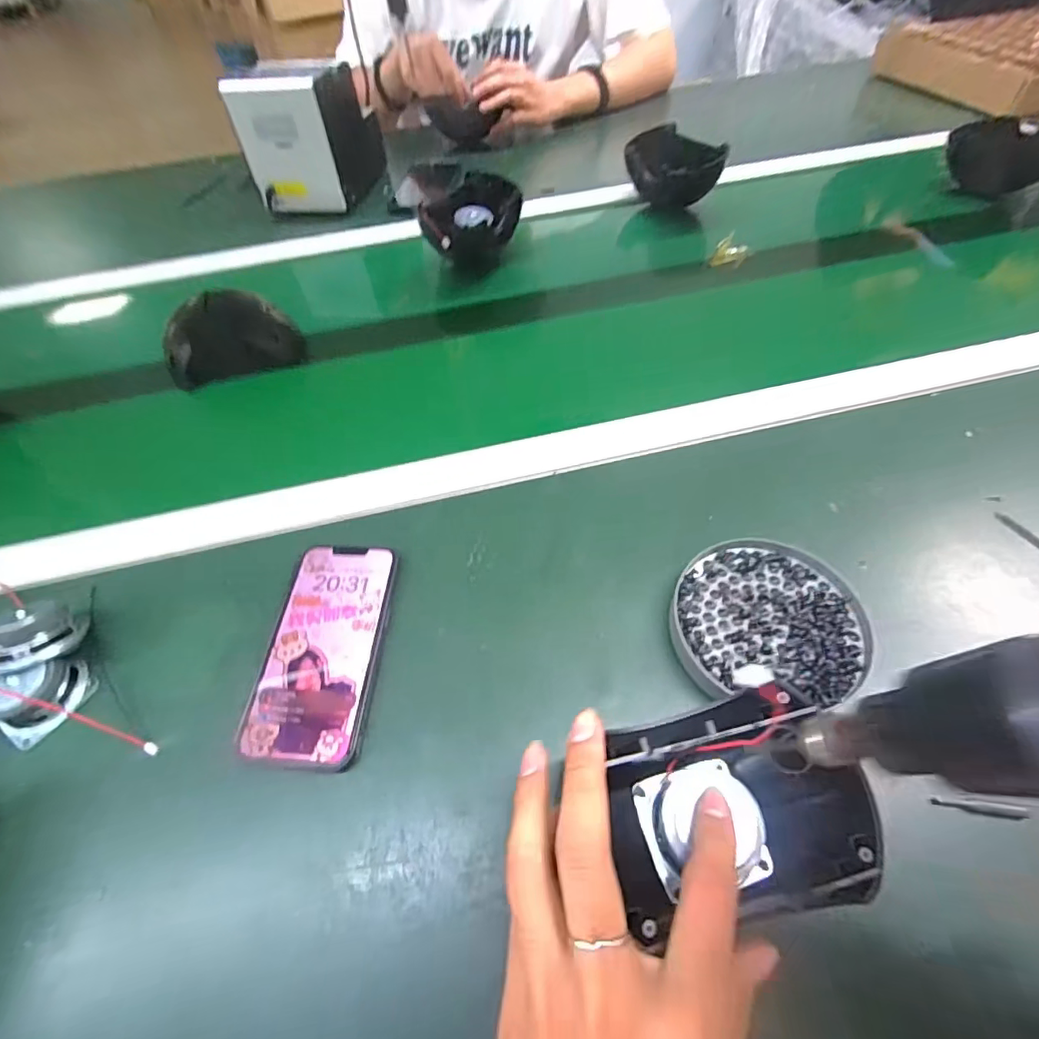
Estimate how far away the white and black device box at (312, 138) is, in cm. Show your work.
Edge pixels: (235, 135), (382, 135)
Physical size across the line of sight ≈ 20.2 cm
Apparent size = 382 − 235 = 147 px
Focal length ≈ 510 px
Distance from the camera = focal length × physical size / apparent size = 510 × 20.2 / 147 = 70.1 cm
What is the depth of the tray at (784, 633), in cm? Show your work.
Edge pixels: (670, 625), (870, 627)
Physical size across the line of sight ≈ 12.7 cm
Apparent size = √((870 − 670)² + (627 − 625)²) = 200 px
Distance from the camera = focal length × physical size / apparent size = 510 × 12.7 / 200 = 32.4 cm
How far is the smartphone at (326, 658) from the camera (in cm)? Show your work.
Edge pixels: (342, 547), (292, 767)
Physical size across the line of sight ≈ 14.6 cm
Apparent size = √((342 − 292)² + (767 − 547)²) = 226 px
Distance from the camera = focal length × physical size / apparent size = 510 × 14.6 / 226 = 32.9 cm
